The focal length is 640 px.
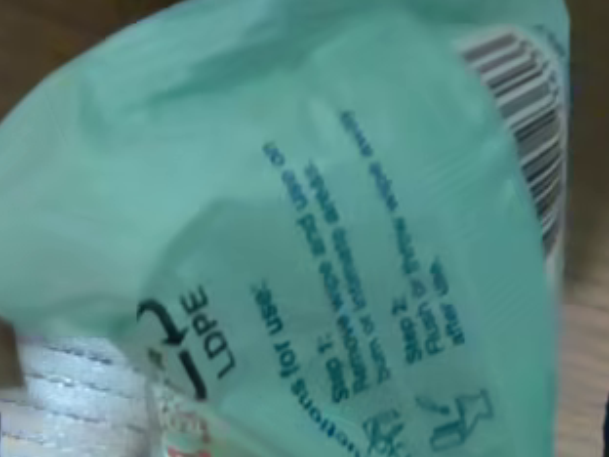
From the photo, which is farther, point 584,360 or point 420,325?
point 584,360

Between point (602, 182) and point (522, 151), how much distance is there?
2.04 inches

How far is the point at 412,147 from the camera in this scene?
0.061 meters

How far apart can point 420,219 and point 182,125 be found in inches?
0.94

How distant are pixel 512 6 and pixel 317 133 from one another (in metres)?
0.034

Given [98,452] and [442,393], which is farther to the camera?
[98,452]

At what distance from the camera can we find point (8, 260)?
0.187 ft

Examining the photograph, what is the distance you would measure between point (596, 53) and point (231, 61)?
69mm

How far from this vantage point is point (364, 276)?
59mm

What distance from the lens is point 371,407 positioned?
0.062 m

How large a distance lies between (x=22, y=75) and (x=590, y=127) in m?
0.091

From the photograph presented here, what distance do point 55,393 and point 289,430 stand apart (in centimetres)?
6.8

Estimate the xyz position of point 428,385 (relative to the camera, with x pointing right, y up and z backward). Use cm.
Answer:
(1.2, -1.5, -6.3)

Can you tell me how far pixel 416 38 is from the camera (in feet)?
0.219

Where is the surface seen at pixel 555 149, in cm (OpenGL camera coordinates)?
(2.8, 0.9, -7.1)

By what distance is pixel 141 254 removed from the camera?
0.178 feet

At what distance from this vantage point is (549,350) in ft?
0.230

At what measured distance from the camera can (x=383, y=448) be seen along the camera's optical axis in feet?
0.207

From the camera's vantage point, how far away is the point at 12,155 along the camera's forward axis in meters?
0.060

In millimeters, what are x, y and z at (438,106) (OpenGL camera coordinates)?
(14, 12, -64)

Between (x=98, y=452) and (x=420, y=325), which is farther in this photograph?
(x=98, y=452)
